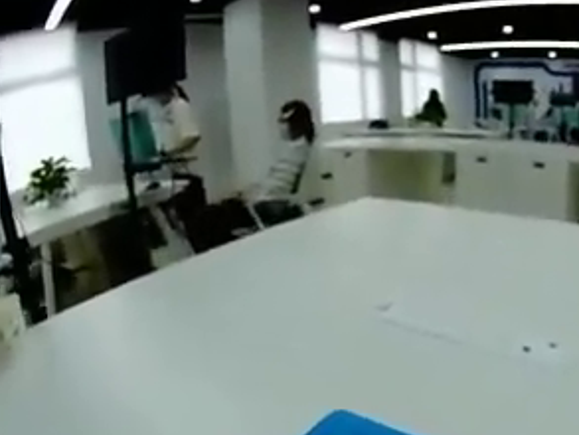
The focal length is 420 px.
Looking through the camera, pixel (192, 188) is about 2.69 m away.
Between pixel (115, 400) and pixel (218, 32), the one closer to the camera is pixel (115, 400).
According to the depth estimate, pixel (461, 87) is 5.79 m from the camera.
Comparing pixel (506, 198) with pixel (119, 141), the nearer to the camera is pixel (119, 141).
